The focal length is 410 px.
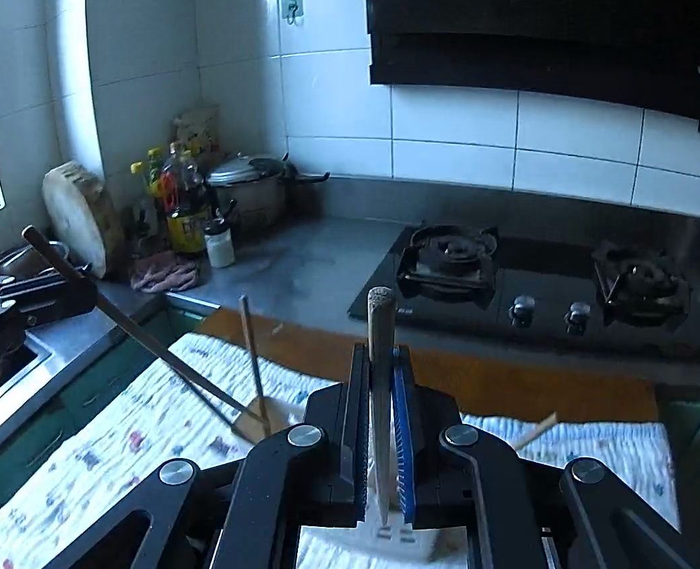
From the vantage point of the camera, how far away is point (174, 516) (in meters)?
0.058

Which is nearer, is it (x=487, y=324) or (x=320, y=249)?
(x=487, y=324)

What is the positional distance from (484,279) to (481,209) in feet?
0.975

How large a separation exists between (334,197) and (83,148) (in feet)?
2.484

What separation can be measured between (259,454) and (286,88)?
3.887 ft

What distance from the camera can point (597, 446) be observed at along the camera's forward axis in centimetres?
42.9

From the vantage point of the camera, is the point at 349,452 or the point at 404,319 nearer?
the point at 349,452

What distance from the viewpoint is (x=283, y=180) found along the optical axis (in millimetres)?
1110

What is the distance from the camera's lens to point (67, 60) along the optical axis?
80.8 cm

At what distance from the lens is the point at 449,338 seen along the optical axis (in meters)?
0.688

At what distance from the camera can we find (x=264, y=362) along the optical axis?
2.102 feet

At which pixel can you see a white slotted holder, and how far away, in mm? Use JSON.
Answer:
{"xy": [395, 538], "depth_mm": 325}

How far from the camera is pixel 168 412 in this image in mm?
546

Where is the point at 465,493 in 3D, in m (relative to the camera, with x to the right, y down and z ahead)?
(0.021, 0.040, 0.069)

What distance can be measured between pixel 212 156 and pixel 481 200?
2.722ft

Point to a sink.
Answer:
(16, 368)

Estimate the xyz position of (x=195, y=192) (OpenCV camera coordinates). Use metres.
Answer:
(-0.391, -0.223, 0.965)

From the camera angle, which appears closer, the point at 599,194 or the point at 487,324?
the point at 487,324

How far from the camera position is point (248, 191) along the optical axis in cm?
104.8
